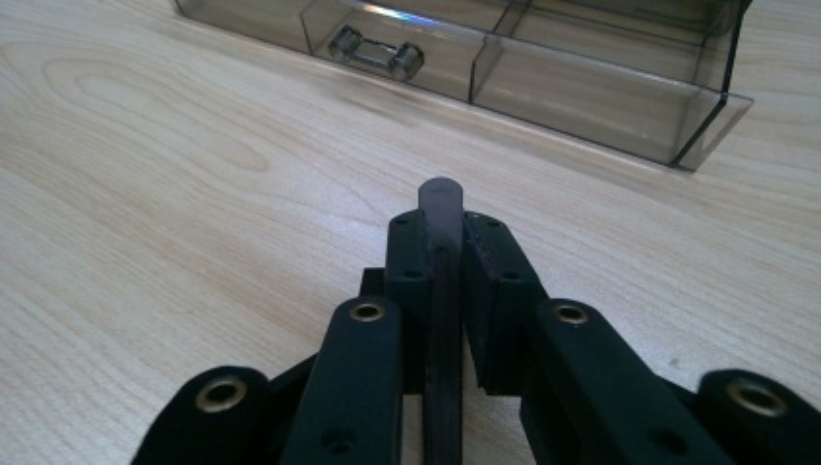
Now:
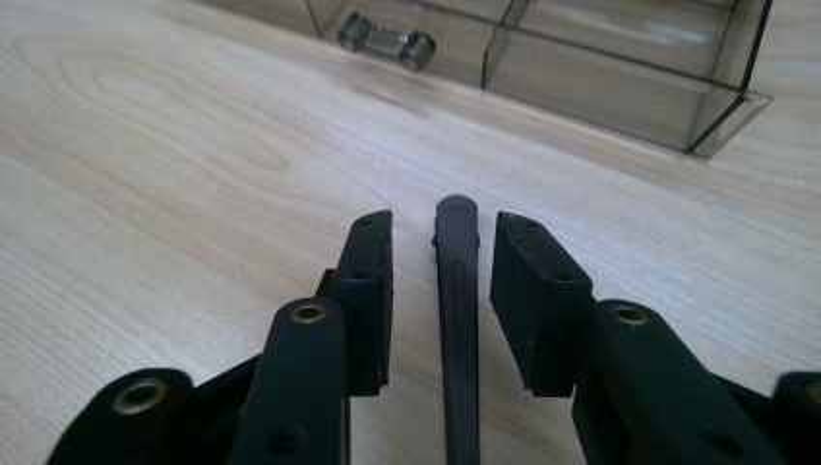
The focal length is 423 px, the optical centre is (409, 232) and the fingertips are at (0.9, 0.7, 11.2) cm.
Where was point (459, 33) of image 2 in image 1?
[448, 46]
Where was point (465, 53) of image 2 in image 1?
[452, 72]
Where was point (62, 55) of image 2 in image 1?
[48, 60]
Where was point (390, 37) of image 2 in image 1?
[379, 49]
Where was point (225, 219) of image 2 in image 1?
[196, 216]
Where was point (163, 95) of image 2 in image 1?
[146, 99]
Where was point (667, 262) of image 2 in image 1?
[657, 267]
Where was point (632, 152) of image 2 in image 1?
[618, 164]
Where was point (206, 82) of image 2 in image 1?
[192, 89]
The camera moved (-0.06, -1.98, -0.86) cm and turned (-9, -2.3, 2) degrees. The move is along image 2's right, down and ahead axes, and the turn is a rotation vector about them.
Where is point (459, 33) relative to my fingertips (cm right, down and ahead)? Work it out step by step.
Same point in image 1: (448, 46)
Lens distortion: small
With the camera's turn undone = (448, 46) rotated by (9, 2.3, -2) degrees = (461, -43)
Parallax in y = -43 - 33 = -76 px
Pixels from centre = -43 - 232 = -275 px
Depth = (focal length * move down - pixels from centre * move ahead) / parallax = (423 * (-1.98) - (-275) * (-0.86)) / (-76) = (-837.54 - 236.5) / (-76) = -1074.04 / (-76) = 14.1 cm
Right of the camera = (x - centre x) * depth / focal length = (459 - 409) * 14.1 / 423 = 1.7 cm
Down from the camera = (y - centre y) * depth / focal length = (33 - 232) * 14.1 / 423 = -6.6 cm
From the fingertips = (right, down, depth) - fingertips = (1.7, -6.6, 14.1) - (0.9, 0.7, 11.2) = (0.8, -7.3, 2.9) cm
Would the fingertips close on that exact spot? no
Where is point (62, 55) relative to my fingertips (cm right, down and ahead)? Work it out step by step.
Same point in image 1: (48, 60)
Lens distortion: small
With the camera's turn undone = (48, 60) rotated by (9, 2.3, -2) degrees = (43, -2)
Parallax in y = -2 - 55 = -57 px
Pixels from centre = -2 - 232 = -234 px
Depth = (focal length * move down - pixels from centre * move ahead) / parallax = (423 * (-1.98) - (-234) * (-0.86)) / (-57) = (-837.54 - 201.24) / (-57) = -1038.78 / (-57) = 18.2 cm
Right of the camera ~ -15.1 cm
Down from the camera ~ -7.7 cm
From the fingertips = (right, down, depth) - fingertips = (-15.1, -7.7, 18.2) - (0.9, 0.7, 11.2) = (-16.0, -8.4, 7.0) cm
Would the fingertips close on that exact spot? no
